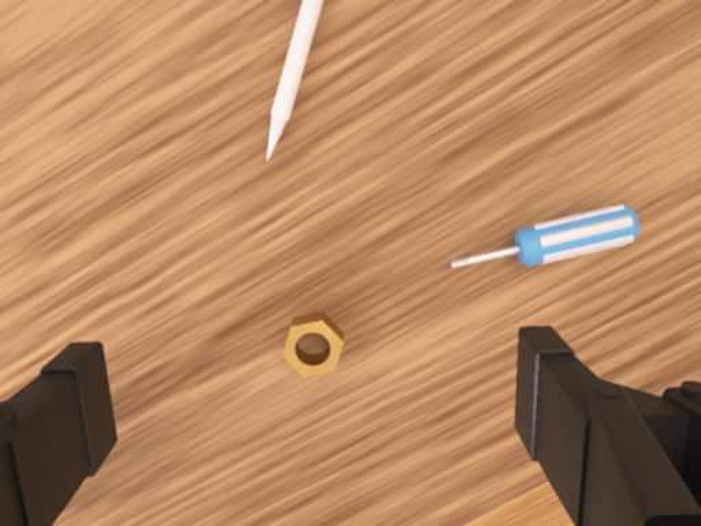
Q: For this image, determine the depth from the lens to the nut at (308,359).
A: 0.354m
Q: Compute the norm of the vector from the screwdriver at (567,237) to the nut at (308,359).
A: 0.163m
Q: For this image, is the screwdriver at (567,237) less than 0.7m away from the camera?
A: Yes
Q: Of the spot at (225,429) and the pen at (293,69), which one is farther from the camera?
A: The spot at (225,429)
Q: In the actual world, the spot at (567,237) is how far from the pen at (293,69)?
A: 0.173m
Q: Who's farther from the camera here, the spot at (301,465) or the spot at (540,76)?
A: The spot at (301,465)
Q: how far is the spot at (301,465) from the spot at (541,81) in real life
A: 0.273m
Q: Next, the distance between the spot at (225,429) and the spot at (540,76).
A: 0.281m
